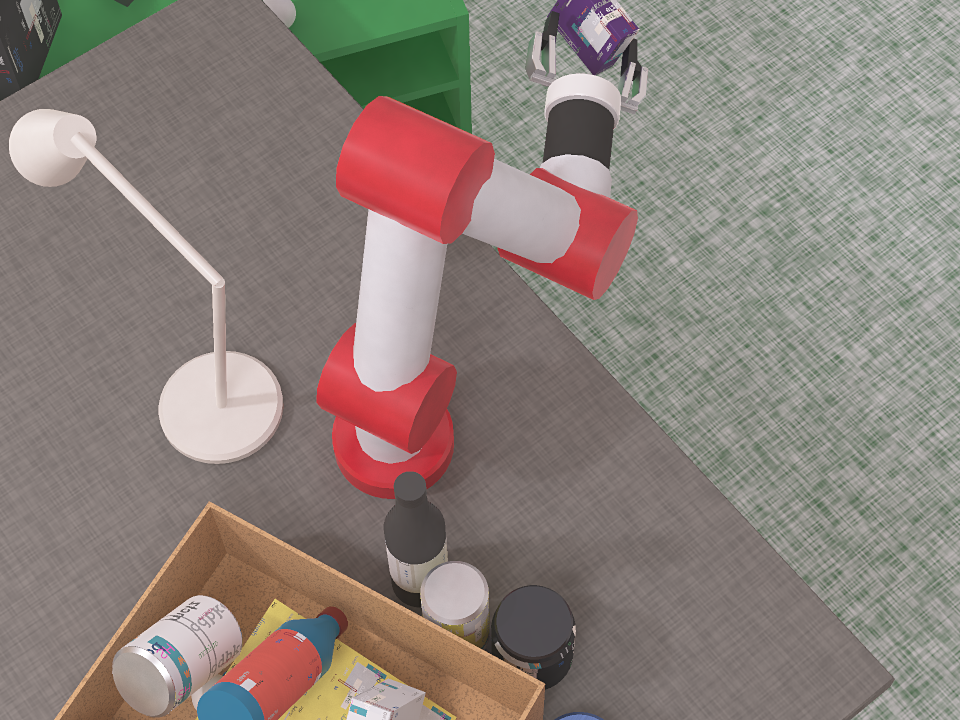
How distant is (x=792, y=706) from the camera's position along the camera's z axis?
5.636 feet

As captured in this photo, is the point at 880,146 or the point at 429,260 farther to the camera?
the point at 880,146

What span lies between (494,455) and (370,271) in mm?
338

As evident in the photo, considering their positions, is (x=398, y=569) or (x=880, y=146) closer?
(x=398, y=569)

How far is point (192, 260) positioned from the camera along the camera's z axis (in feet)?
5.17

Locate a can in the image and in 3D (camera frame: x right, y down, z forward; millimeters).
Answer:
[177, 656], at (-277, 272, 1575)

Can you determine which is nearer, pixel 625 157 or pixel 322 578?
pixel 322 578

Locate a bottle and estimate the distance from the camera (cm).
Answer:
(413, 537), 163.7 cm

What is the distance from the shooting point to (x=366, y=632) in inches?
69.21

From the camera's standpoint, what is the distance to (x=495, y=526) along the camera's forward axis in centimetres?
181.7

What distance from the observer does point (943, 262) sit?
293.5 centimetres

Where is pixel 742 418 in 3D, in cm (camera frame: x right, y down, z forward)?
(42.7, 9.5, 279.3)

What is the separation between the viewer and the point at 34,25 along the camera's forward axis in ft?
7.34

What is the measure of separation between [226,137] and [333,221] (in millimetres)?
182

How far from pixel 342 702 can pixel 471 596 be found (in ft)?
0.54

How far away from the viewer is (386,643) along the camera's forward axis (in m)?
1.75

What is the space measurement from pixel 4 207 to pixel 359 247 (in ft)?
1.39

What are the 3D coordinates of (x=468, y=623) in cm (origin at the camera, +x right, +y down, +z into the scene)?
(-1.1, 25.2, 164.4)

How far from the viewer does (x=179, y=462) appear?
1858mm
